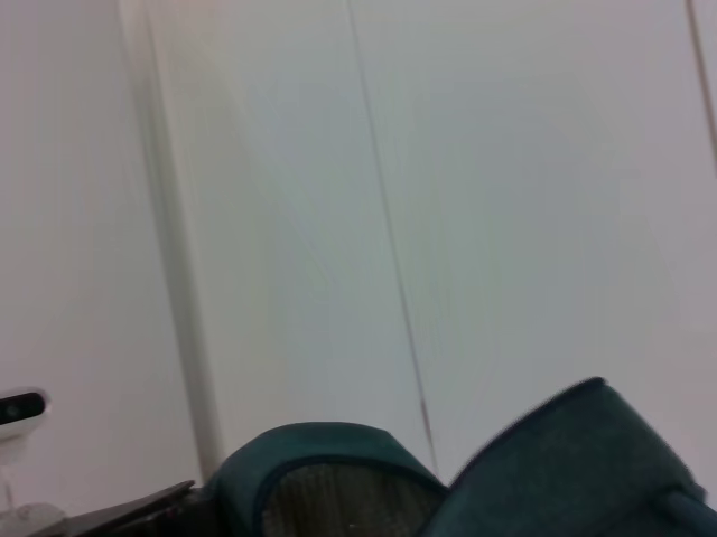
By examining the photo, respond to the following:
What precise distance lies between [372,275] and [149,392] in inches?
28.30

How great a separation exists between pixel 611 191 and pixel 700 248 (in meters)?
0.08

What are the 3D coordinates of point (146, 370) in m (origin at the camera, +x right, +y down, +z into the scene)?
(-0.427, 0.194, 1.324)

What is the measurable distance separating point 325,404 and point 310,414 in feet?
0.17

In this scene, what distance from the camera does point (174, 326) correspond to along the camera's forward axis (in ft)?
4.42

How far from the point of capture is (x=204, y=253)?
1.24 metres

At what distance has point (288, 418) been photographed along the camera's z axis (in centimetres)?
104.6

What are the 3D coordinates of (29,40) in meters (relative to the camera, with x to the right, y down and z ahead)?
(-0.636, -0.437, 1.295)

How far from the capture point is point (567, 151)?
0.54 meters

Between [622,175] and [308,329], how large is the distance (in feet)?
1.78

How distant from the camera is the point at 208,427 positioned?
53.55 inches

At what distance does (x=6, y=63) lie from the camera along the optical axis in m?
1.28

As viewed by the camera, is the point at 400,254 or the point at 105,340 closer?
the point at 400,254

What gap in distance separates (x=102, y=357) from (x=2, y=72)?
56.6cm

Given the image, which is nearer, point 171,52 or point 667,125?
point 667,125

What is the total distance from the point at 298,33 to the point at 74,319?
752 millimetres

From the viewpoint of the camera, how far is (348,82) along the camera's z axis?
774mm

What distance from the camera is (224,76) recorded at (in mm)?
1046

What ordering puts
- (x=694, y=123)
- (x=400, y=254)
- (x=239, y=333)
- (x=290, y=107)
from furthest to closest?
(x=239, y=333) → (x=290, y=107) → (x=400, y=254) → (x=694, y=123)

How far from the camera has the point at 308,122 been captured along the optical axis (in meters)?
0.86

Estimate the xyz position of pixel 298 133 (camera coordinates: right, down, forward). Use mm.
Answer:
(-88, -180, 888)

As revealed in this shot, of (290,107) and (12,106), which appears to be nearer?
(290,107)

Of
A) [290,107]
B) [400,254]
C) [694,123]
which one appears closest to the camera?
[694,123]
